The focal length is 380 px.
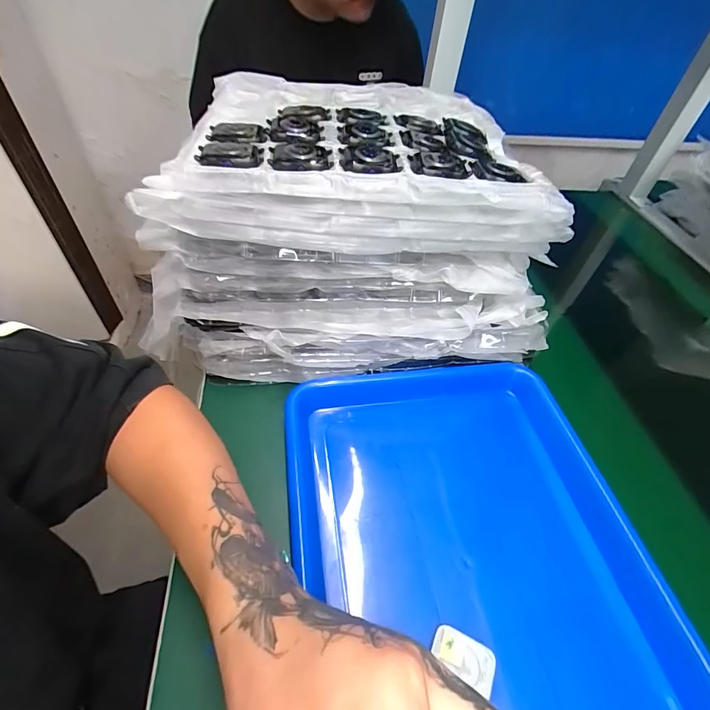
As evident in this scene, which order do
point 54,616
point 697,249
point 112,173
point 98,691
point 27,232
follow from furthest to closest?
point 112,173
point 27,232
point 697,249
point 98,691
point 54,616

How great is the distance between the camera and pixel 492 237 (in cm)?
31.3

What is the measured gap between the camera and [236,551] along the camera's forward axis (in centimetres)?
20.1

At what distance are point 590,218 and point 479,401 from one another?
1.980 feet

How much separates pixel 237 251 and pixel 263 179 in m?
0.063

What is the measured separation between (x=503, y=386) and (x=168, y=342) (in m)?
0.383

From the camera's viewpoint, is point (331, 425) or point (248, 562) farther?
point (331, 425)

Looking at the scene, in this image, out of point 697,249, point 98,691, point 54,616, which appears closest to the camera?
point 54,616

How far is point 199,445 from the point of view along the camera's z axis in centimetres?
26.3

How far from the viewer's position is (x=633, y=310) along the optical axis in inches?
29.81

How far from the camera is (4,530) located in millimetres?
245

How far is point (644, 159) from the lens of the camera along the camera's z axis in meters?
0.673

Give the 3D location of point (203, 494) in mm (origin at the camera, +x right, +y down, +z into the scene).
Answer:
(-90, 83, 228)

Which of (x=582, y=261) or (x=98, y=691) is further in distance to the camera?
(x=582, y=261)

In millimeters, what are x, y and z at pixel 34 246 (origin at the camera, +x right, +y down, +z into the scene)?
(-850, -288, 1017)

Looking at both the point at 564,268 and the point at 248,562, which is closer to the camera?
the point at 248,562

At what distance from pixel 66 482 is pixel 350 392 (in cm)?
22.7

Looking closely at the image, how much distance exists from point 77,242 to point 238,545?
4.050 feet

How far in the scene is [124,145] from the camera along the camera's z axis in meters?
1.155

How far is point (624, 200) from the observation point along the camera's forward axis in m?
0.719

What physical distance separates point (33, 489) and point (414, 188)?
336mm

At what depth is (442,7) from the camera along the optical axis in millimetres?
478

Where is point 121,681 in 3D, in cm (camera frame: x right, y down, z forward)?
(-19.7, 27.5, 32.3)
